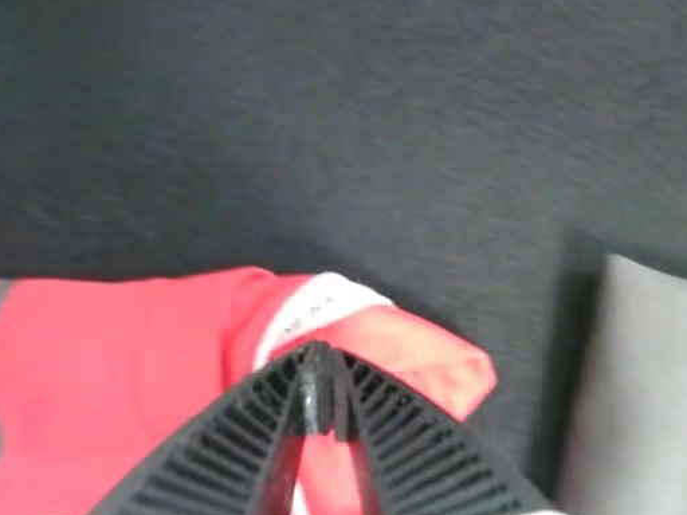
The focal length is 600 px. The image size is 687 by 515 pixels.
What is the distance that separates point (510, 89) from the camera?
0.162m

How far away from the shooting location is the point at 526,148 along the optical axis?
16.1cm

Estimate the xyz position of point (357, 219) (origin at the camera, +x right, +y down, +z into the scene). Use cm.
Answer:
(0.4, -1.0, 15.5)

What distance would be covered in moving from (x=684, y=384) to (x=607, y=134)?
6.9cm

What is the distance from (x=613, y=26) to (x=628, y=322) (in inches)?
3.30

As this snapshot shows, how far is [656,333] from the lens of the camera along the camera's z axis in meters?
0.141

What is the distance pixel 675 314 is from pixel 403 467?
0.089m

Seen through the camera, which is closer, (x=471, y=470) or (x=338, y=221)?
(x=471, y=470)

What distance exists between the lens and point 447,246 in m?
0.157

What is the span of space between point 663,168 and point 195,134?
12.6 cm

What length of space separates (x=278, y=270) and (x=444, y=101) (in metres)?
0.063

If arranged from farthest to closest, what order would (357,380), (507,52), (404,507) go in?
(507,52) → (357,380) → (404,507)

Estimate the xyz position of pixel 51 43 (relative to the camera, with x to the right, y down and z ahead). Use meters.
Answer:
(-0.071, -0.052, 0.153)

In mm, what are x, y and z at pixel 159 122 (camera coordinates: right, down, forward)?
(-46, -33, 154)

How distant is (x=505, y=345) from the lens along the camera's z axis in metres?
0.155

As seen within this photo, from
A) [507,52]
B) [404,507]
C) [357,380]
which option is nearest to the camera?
[404,507]

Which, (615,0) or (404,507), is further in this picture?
(615,0)

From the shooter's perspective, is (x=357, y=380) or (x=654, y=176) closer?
(x=357, y=380)

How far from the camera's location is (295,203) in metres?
0.155

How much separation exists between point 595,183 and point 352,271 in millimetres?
71

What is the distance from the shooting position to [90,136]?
0.152 metres

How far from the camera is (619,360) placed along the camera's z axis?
0.464 ft

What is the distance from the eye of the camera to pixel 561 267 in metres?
0.159
